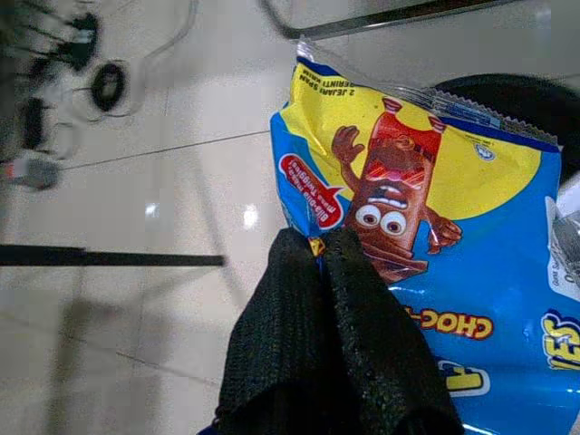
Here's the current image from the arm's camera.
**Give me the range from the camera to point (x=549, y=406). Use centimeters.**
8.7 centimeters

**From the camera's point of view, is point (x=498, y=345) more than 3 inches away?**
Yes

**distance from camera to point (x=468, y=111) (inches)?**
5.3 inches

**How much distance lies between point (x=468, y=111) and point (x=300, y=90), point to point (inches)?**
2.5 inches

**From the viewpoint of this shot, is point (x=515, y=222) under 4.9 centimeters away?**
No

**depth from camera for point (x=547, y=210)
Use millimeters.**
112 millimeters

